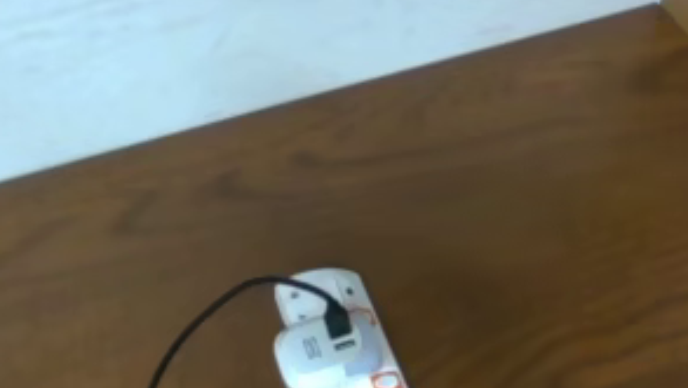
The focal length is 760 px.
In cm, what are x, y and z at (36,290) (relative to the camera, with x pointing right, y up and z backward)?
(-25.5, -8.0, -60.8)

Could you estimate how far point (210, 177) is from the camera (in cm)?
68.1

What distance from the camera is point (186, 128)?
72.4 cm

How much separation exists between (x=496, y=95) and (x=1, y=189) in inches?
18.37

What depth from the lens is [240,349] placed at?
0.570m

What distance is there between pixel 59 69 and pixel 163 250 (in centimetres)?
17.6

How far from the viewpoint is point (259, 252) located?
24.65 inches

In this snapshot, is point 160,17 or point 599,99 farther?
point 599,99

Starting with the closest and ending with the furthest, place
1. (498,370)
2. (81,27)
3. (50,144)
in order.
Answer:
(498,370) < (81,27) < (50,144)

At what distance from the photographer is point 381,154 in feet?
2.268

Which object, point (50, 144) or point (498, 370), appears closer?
point (498, 370)

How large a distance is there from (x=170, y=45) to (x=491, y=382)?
381mm

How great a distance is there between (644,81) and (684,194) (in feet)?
0.435

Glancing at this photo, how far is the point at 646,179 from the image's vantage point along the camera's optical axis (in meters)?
0.663

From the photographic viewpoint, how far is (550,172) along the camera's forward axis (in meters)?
0.670

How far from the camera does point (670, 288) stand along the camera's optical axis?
595 mm

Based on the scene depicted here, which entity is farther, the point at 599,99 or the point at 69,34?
the point at 599,99

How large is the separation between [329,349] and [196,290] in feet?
0.486

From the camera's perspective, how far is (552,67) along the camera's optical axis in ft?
2.469

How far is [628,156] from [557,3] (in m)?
0.184

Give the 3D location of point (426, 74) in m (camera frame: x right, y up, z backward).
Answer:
(0.077, 0.114, -0.756)

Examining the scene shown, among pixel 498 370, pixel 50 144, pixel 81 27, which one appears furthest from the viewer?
pixel 50 144

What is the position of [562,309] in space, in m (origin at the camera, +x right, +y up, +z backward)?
(0.163, -0.088, -0.585)
